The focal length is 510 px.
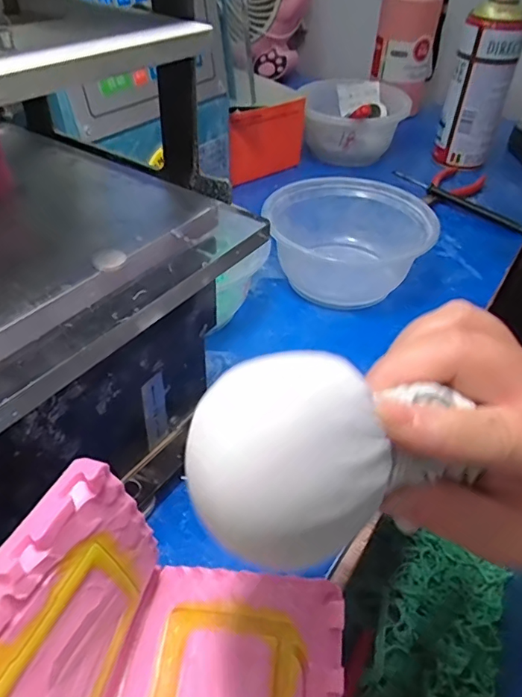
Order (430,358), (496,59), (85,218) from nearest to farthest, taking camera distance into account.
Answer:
(430,358) < (85,218) < (496,59)

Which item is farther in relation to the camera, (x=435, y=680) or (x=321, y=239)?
(x=321, y=239)

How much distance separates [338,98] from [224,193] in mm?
520

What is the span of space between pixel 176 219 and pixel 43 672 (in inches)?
6.46

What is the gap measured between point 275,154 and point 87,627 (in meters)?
0.505

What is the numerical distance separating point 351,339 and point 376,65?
52.4 cm

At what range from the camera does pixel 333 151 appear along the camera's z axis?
1.944 feet

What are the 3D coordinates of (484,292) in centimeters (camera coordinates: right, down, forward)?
(19.6, -4.9, 44.3)

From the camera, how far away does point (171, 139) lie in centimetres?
20.9

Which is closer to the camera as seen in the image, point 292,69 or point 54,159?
point 54,159

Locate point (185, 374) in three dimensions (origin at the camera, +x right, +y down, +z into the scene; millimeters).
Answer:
(-42, 15, 279)

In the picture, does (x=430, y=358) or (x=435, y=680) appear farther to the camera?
(x=435, y=680)

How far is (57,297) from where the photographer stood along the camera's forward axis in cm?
16.2

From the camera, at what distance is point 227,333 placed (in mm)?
380

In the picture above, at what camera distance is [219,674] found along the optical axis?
0.199 meters

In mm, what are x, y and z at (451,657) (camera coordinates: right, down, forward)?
(126, 204, 335)

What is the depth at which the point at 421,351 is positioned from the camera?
179 mm

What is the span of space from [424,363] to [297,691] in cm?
13.8

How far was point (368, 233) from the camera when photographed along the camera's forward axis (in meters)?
0.453

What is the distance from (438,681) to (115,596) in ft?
0.822

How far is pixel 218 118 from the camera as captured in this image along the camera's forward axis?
0.454 metres

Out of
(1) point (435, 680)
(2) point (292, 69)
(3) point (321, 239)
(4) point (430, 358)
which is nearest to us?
(4) point (430, 358)

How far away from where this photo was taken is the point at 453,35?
2.238 ft
